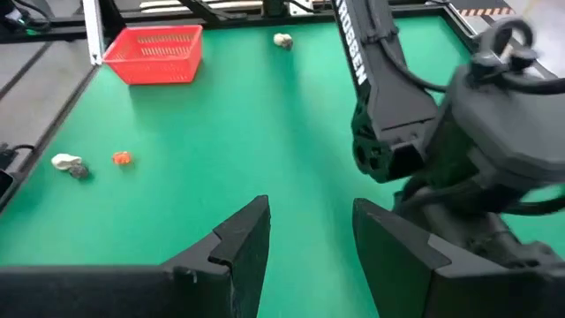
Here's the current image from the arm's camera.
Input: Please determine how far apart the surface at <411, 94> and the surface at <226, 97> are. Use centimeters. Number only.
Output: 33.0
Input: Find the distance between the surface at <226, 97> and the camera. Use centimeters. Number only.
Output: 49.3
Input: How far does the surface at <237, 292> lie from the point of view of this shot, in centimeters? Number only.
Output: 6.8
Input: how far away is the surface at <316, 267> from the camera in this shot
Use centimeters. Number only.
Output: 30.3
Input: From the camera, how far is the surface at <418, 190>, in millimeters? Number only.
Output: 226
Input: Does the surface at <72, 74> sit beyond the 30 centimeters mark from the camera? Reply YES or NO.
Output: YES
